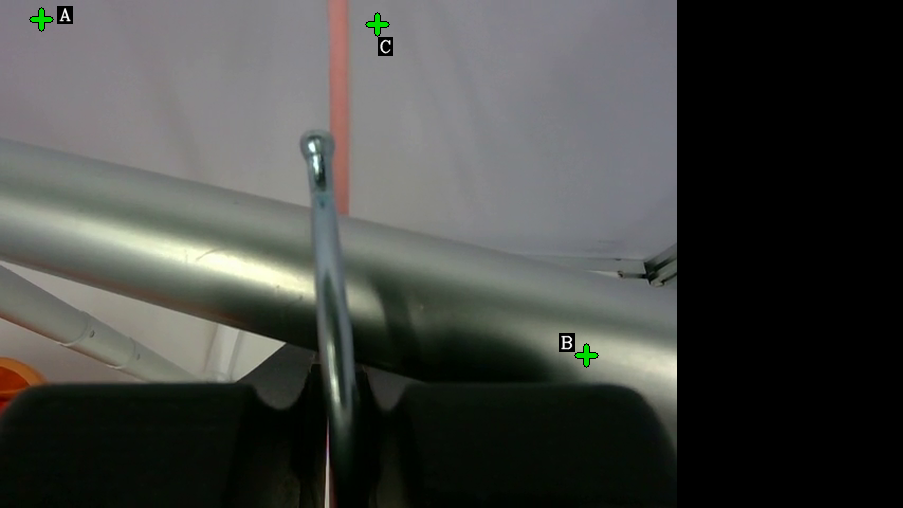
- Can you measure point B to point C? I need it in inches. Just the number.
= 11
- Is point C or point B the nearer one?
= point B
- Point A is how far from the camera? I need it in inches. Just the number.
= 12
